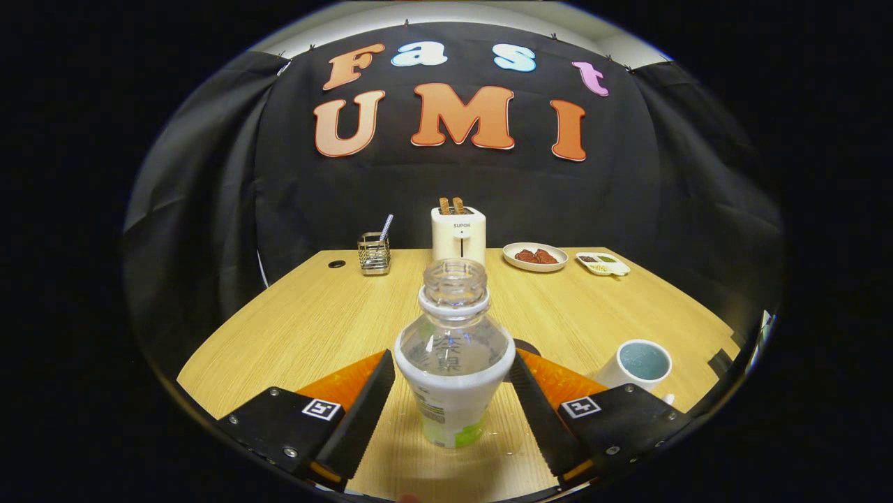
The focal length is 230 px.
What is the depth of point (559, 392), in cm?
8.6
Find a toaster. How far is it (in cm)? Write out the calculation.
Location: (457, 229)
Edges: (432, 236), (485, 236)
Size in pixels = 485 - 432 = 53 px
True size ≈ 11.2 cm
Depth = focal length * true size / size in pixels = 230 * 11.2 / 53 = 48.6 cm
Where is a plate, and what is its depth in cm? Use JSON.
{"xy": [609, 263], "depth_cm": 57.3}
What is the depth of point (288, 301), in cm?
39.6
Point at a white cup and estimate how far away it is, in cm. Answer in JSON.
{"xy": [624, 371], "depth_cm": 14.8}
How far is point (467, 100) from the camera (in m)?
0.598
